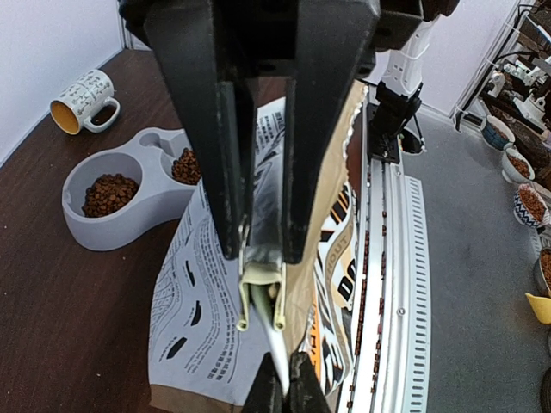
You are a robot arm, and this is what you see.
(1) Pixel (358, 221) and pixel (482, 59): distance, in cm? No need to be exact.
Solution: roughly 58 cm
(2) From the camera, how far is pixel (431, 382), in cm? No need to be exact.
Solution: roughly 32 cm
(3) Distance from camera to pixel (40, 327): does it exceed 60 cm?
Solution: no
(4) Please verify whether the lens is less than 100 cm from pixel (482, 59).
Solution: yes
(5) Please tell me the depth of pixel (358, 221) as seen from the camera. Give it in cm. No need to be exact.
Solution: roughly 46 cm
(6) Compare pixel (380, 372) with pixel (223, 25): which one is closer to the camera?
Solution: pixel (223, 25)
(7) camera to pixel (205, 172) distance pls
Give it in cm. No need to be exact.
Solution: roughly 8 cm
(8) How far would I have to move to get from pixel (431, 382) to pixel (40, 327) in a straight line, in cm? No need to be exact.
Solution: roughly 54 cm
